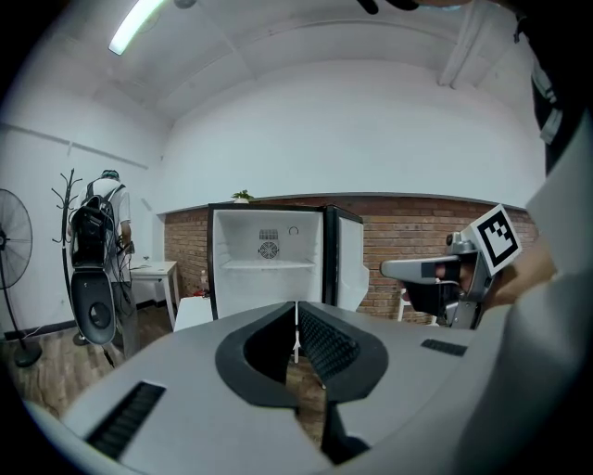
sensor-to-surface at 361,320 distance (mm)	76
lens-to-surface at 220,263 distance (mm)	471
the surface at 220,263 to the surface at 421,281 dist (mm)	548
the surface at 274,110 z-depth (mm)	1067
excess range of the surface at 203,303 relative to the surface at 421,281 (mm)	510
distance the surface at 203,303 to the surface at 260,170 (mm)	1045
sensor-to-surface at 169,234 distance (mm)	1758
